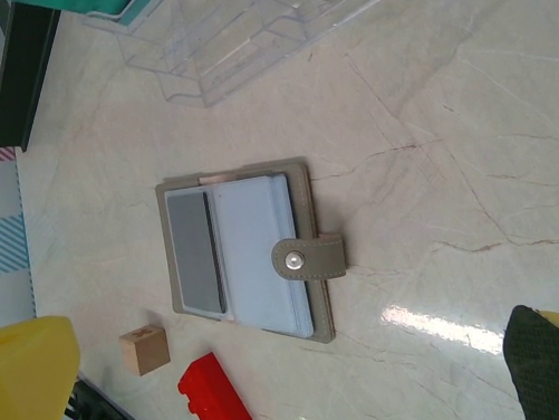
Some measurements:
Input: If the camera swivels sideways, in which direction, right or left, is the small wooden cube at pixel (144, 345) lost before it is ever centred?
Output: right
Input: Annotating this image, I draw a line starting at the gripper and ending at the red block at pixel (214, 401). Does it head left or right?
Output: left
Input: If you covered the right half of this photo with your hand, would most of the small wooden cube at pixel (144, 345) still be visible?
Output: yes
